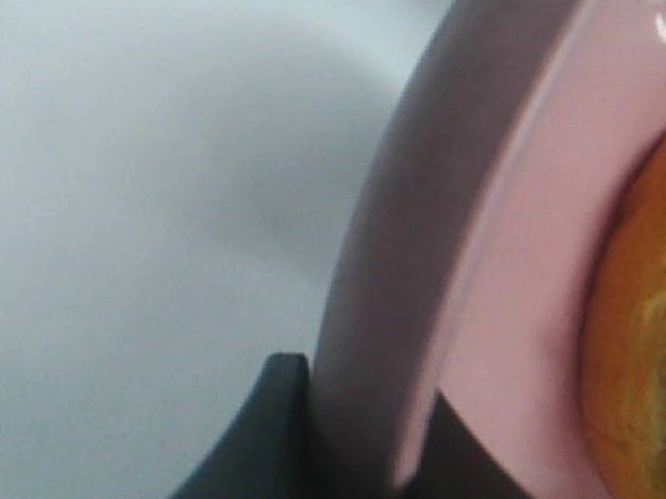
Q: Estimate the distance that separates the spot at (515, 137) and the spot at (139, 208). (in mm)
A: They're about 221mm apart.
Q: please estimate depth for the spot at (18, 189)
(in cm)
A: Its depth is about 25.0cm.
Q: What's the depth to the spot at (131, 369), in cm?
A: 29.2cm from the camera.
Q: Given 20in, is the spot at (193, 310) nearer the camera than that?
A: yes
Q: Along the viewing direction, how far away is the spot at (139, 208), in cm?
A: I'd estimate 27.7cm.
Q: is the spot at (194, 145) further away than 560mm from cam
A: no
